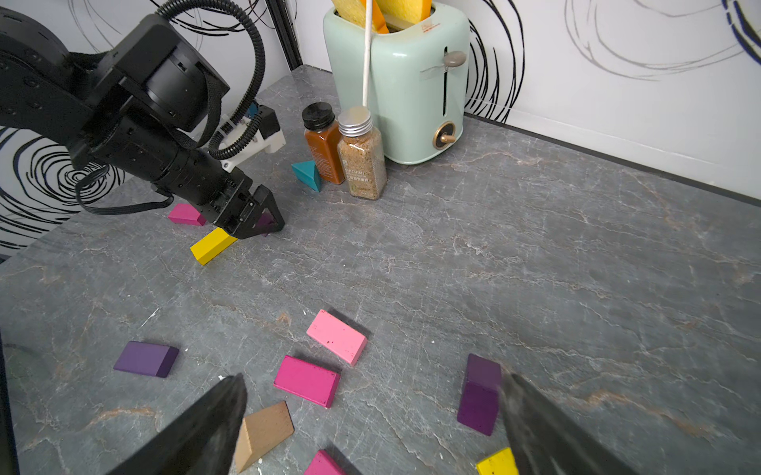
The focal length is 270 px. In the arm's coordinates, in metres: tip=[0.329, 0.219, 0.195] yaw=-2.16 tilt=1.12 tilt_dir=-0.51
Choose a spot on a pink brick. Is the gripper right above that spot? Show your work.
Pink brick: pixel (336, 337)
Where the gripper would land: (406, 428)
Gap right in the picture ≈ -0.069 m
Gap up in the picture ≈ 0.074 m
Picture right, in the arm's axes = (cos(yaw), sin(yaw)) = (cos(-2.16), sin(-2.16)) = (-0.556, -0.831)
Picture up, in the arm's axes = (-sin(yaw), cos(yaw)) = (0.831, -0.556)
Move = gap right · picture right + gap up · picture up = -0.069 · (-0.556, -0.831) + 0.074 · (0.831, -0.556) = (0.100, 0.016) m
Goal = tip + move = (0.329, 0.219) + (0.100, 0.016) = (0.429, 0.235) m
Distance to move = √(0.100² + 0.016²) = 0.101 m
Lined up (within 0.02 m)? 0.101 ≥ 0.02, so no
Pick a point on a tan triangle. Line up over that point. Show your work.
Tan triangle: pixel (263, 432)
Where the gripper would land: (406, 428)
Gap right in the picture ≈ -0.127 m
Gap up in the picture ≈ -0.004 m
Picture right, in the arm's axes = (cos(yaw), sin(yaw)) = (cos(-2.16), sin(-2.16)) = (-0.556, -0.831)
Picture up, in the arm's axes = (-sin(yaw), cos(yaw)) = (0.831, -0.556)
Move = gap right · picture right + gap up · picture up = -0.127 · (-0.556, -0.831) + (-0.004) · (0.831, -0.556) = (0.067, 0.108) m
Goal = tip + move = (0.329, 0.219) + (0.067, 0.108) = (0.396, 0.327) m
Distance to move = √(0.067² + 0.108²) = 0.127 m
Lined up to begin with (within 0.02 m)? 0.127 ≥ 0.02, so no
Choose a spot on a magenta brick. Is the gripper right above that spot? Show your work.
Magenta brick: pixel (306, 380)
Where the gripper would land: (406, 428)
Gap right in the picture ≈ -0.095 m
Gap up in the picture ≈ 0.036 m
Picture right, in the arm's axes = (cos(yaw), sin(yaw)) = (cos(-2.16), sin(-2.16)) = (-0.556, -0.831)
Picture up, in the arm's axes = (-sin(yaw), cos(yaw)) = (0.831, -0.556)
Move = gap right · picture right + gap up · picture up = -0.095 · (-0.556, -0.831) + 0.036 · (0.831, -0.556) = (0.083, 0.059) m
Goal = tip + move = (0.329, 0.219) + (0.083, 0.059) = (0.412, 0.278) m
Distance to move = √(0.083² + 0.059²) = 0.102 m
Lined up (within 0.02 m)? 0.102 ≥ 0.02, so no
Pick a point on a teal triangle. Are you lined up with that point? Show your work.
Teal triangle: pixel (306, 175)
Where the gripper would land: (406, 428)
Gap right in the picture ≈ -0.132 m
Gap up in the picture ≈ 0.300 m
Picture right, in the arm's axes = (cos(yaw), sin(yaw)) = (cos(-2.16), sin(-2.16)) = (-0.556, -0.831)
Picture up, in the arm's axes = (-sin(yaw), cos(yaw)) = (0.831, -0.556)
Move = gap right · picture right + gap up · picture up = -0.132 · (-0.556, -0.831) + 0.300 · (0.831, -0.556) = (0.323, -0.057) m
Goal = tip + move = (0.329, 0.219) + (0.323, -0.057) = (0.652, 0.162) m
Distance to move = √(0.323² + (-0.057)²) = 0.328 m
Lined up (within 0.02 m)? 0.328 ≥ 0.02, so no
